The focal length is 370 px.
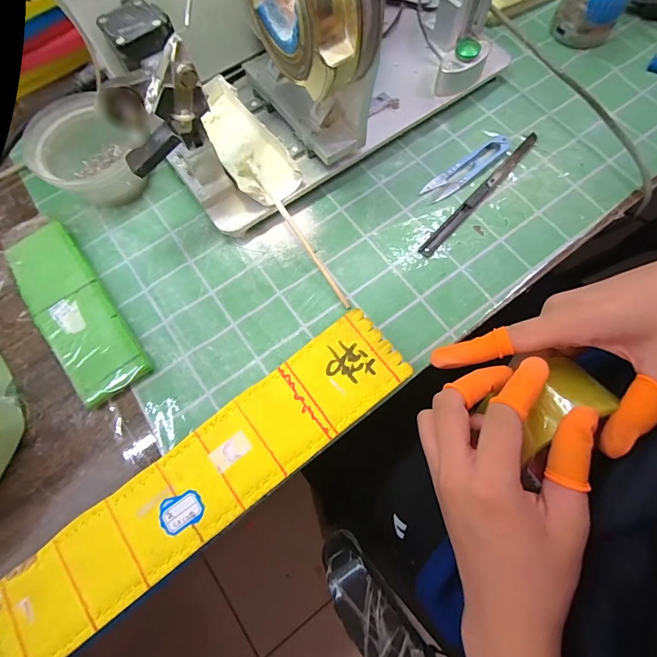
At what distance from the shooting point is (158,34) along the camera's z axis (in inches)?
11.08

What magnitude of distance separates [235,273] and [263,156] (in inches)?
4.51

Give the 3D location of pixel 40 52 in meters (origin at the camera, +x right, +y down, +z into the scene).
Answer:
(-0.306, -0.294, 0.389)

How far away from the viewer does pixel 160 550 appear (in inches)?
9.43

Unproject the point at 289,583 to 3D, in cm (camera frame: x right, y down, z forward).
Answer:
(-8.9, 58.1, 83.5)

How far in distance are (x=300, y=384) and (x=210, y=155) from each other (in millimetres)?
205

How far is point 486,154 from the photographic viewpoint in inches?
14.16

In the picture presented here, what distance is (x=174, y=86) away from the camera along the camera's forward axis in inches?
9.03

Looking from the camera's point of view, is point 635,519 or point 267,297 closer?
point 635,519

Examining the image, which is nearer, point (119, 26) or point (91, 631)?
point (91, 631)

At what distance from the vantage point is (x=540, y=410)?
23.9cm

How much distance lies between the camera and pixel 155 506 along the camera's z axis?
0.815 feet

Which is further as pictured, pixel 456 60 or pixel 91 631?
pixel 456 60

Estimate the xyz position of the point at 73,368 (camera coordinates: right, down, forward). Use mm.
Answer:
(-205, 32, 293)

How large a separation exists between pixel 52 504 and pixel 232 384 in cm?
15.6

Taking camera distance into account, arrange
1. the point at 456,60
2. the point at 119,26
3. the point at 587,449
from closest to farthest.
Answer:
the point at 587,449 < the point at 119,26 < the point at 456,60

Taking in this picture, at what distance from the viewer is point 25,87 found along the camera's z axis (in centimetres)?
40.5

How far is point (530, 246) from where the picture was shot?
0.330 m

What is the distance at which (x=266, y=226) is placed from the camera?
1.138 feet

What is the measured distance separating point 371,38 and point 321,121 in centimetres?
11.0

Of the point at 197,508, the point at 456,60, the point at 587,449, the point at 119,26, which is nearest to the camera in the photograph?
the point at 587,449

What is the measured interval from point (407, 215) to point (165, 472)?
294 millimetres

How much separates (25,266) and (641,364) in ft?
1.584
